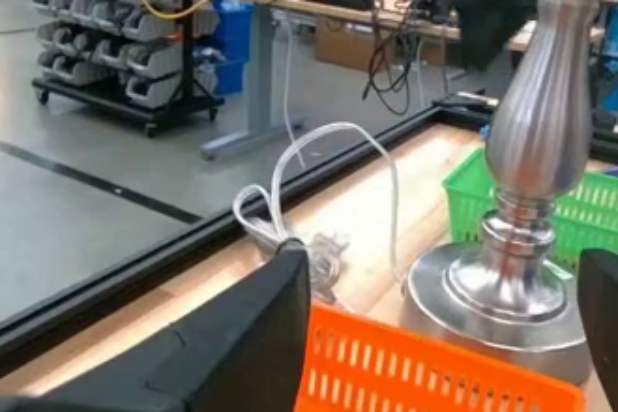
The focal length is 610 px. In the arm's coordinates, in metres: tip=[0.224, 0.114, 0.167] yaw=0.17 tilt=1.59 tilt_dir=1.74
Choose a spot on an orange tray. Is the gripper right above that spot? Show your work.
Orange tray: pixel (427, 394)
Going straight down, the gripper lands: below the picture
Offset right in the picture ≈ 0.021 m
Offset up in the picture ≈ 0.147 m
Picture right, in the arm's axes = (cos(yaw), sin(yaw)) = (cos(0.17), sin(0.17)) = (0.986, 0.169)
Picture up, in the arm's axes = (-sin(yaw), cos(yaw)) = (-0.169, 0.986)
Move = offset right · picture right + offset up · picture up = 0.021 · (0.986, 0.169) + 0.147 · (-0.169, 0.986) = (-0.004, 0.148) m
Goal = tip + move = (0.224, 0.114) + (-0.004, 0.148) = (0.220, 0.262) m
Distance to move = √((-0.004)² + 0.148²) = 0.148 m
Lined up (within 0.02 m)? 0.148 ≥ 0.02, so no
